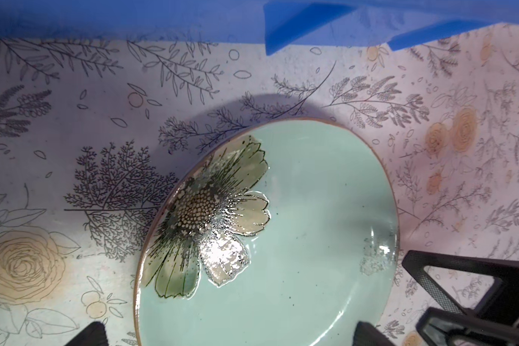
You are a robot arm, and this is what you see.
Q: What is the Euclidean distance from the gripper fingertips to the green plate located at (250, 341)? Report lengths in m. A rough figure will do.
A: 0.10 m
